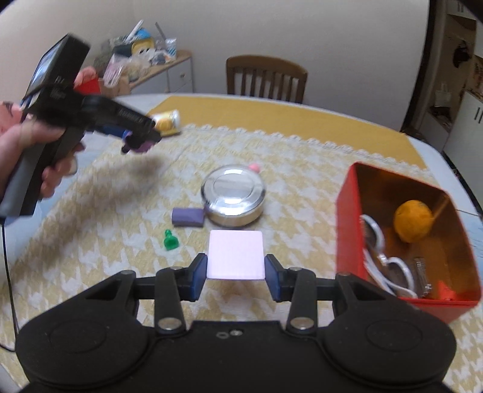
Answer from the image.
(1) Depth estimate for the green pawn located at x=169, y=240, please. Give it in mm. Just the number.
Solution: 235
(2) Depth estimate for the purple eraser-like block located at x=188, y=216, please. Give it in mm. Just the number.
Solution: 257
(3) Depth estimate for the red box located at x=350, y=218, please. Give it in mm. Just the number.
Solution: 212
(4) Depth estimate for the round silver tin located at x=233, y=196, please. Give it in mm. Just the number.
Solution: 251
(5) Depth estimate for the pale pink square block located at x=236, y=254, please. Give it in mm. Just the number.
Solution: 146
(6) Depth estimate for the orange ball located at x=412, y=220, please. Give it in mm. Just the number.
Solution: 206
